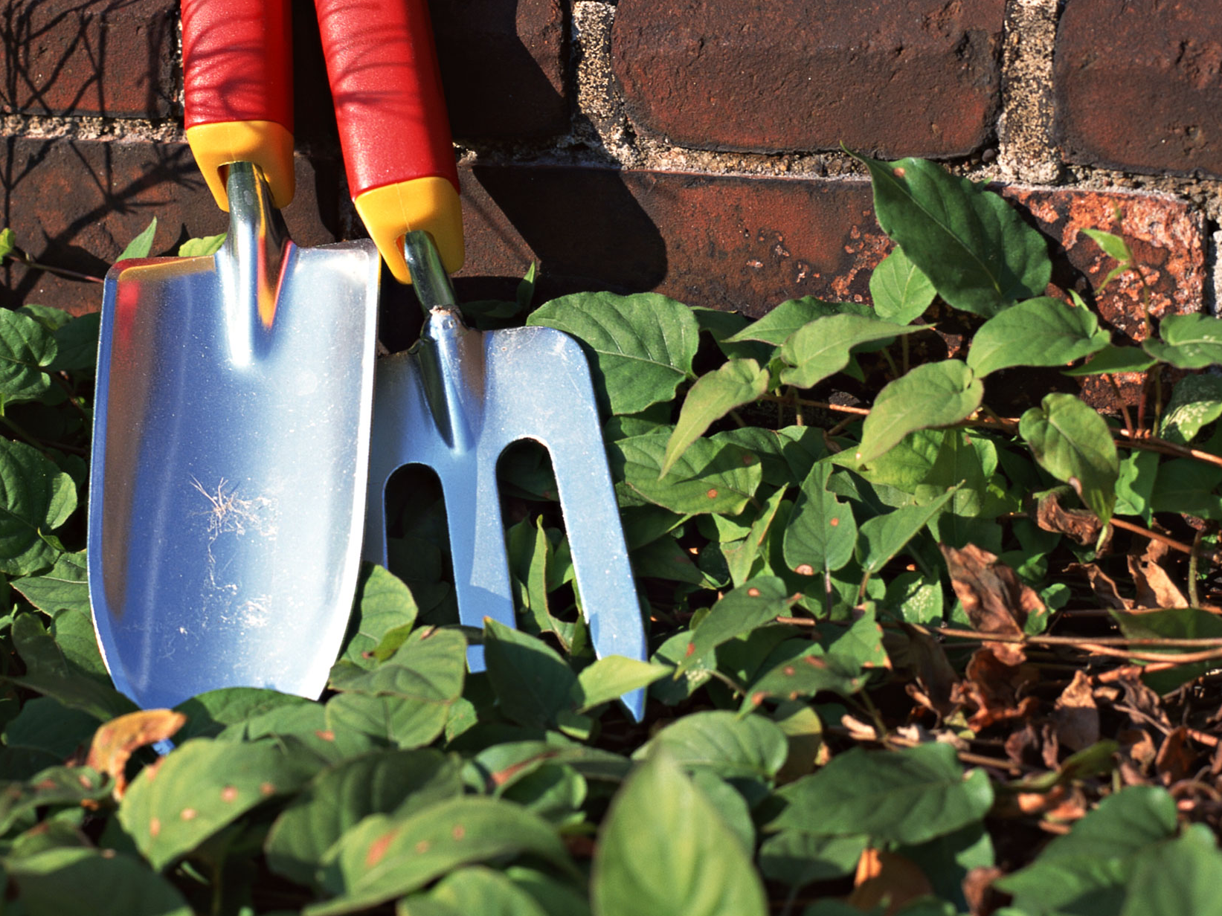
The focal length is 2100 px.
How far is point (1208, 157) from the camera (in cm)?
58.4
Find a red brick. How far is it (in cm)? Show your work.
Pixel: (776, 238)
Opposite edges: (467, 218), (1197, 250)
Span in pixels = sqrt((1197 - 467)**2 + (250 - 218)**2) = 731 px
Physical span ~ 21.9 cm
Distance from the camera = focal length * physical span / span in pixels = 2100 * 21.9 / 731 = 62.9 cm
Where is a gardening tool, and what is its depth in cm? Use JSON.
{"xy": [232, 321], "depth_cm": 62.3}
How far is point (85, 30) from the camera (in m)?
0.655
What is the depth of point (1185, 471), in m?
0.574
